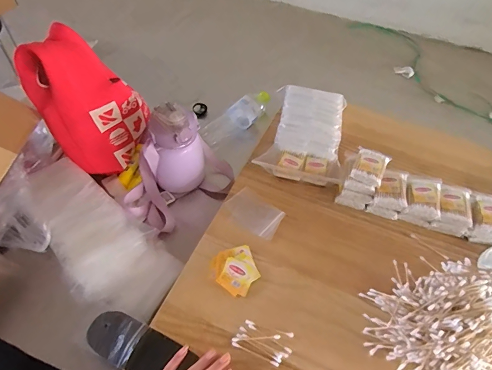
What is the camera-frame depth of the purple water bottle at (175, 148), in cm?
68.5
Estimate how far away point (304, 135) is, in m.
0.70
